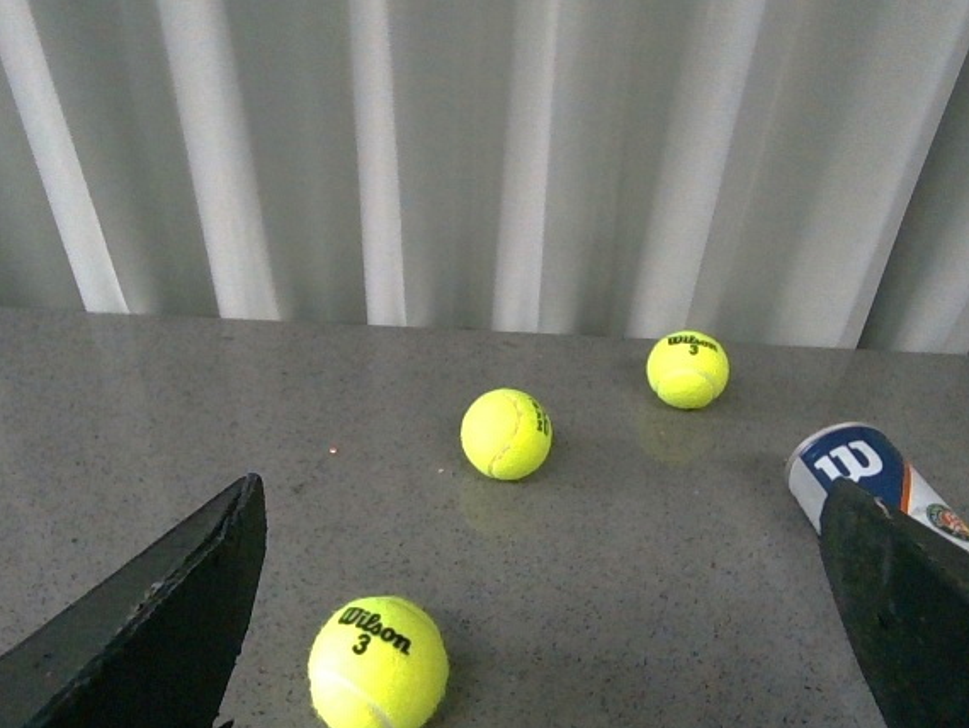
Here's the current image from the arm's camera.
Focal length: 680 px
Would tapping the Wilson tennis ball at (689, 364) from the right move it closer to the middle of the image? yes
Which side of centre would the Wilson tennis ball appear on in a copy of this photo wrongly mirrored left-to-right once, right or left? left
